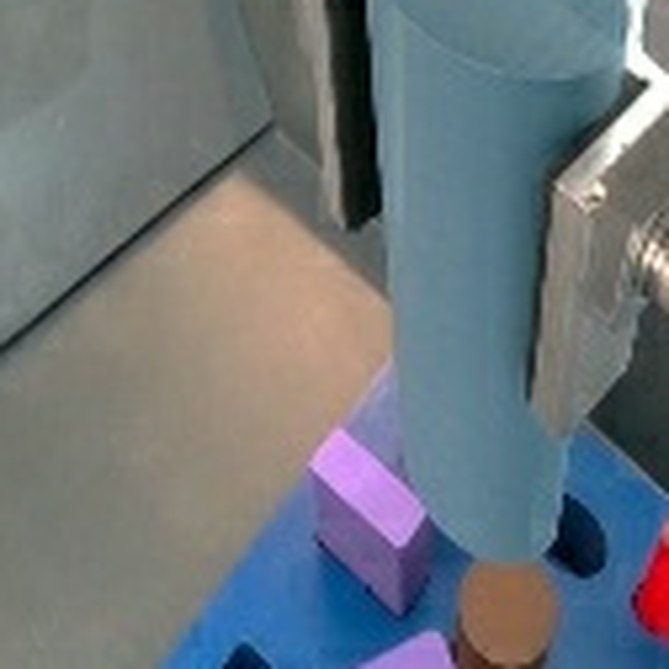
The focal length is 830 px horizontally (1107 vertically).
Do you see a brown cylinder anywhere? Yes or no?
yes
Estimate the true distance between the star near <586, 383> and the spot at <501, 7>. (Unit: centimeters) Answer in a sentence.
I can't tell, because I don't see any star.
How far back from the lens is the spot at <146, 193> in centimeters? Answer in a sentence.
The distance between the lens and the spot at <146, 193> is 58.2cm.
